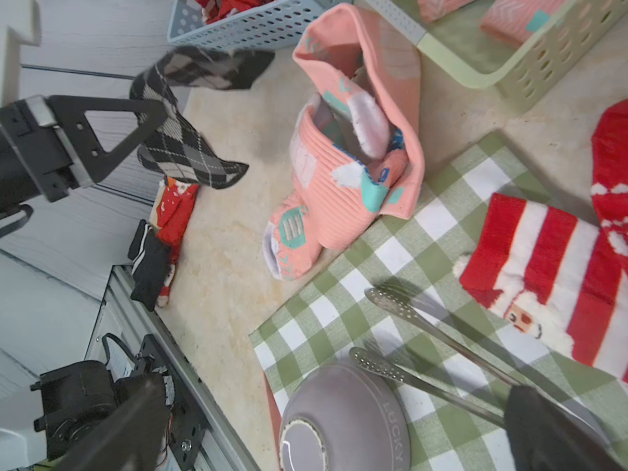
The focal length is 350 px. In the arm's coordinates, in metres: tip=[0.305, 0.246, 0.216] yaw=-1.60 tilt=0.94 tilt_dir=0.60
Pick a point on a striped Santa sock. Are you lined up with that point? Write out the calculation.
Striped Santa sock: at (543, 273)
Spot straight below the gripper: (513, 333)
Gap right in the image ≈ 0.025 m
Gap up in the image ≈ 0.037 m
Image right, in the arm's axes = (cos(yaw), sin(yaw)) = (cos(-1.60), sin(-1.60)) = (-0.029, -1.000)
Image up, in the arm's axes = (-sin(yaw), cos(yaw)) = (1.000, -0.029)
Move = gap right × image right + gap up × image up = 0.025 × (-0.029, -1.000) + 0.037 × (1.000, -0.029) = (0.036, -0.026) m
Target = tip + move = (0.305, 0.246) + (0.036, -0.026) = (0.341, 0.220) m
Distance to move = √(0.036² + (-0.026)²) = 0.044 m
Lined up (within 0.02 m)? 0.044 ≥ 0.02, so no
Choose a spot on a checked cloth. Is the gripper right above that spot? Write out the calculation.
Checked cloth: at (325, 321)
Spot straight below the gripper: (513, 333)
Gap right in the image ≈ -0.171 m
Gap up in the image ≈ -0.002 m
Image right, in the arm's axes = (cos(yaw), sin(yaw)) = (cos(-1.60), sin(-1.60)) = (-0.029, -1.000)
Image up, in the arm's axes = (-sin(yaw), cos(yaw)) = (1.000, -0.029)
Move = gap right × image right + gap up × image up = -0.171 × (-0.029, -1.000) + (-0.002) × (1.000, -0.029) = (0.003, 0.171) m
Target = tip + move = (0.305, 0.246) + (0.003, 0.171) = (0.308, 0.417) m
Distance to move = √(0.003² + 0.171²) = 0.171 m
Lined up (within 0.02 m)? 0.171 ≥ 0.02, so no
